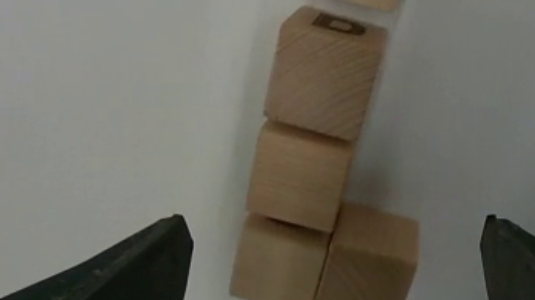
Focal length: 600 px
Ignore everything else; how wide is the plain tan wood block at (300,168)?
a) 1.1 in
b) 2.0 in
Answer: a
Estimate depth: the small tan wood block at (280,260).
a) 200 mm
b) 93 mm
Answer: a
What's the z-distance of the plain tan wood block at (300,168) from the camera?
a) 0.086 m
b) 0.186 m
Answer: b
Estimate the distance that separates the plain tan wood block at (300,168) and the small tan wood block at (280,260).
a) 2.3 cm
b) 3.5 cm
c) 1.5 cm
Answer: b
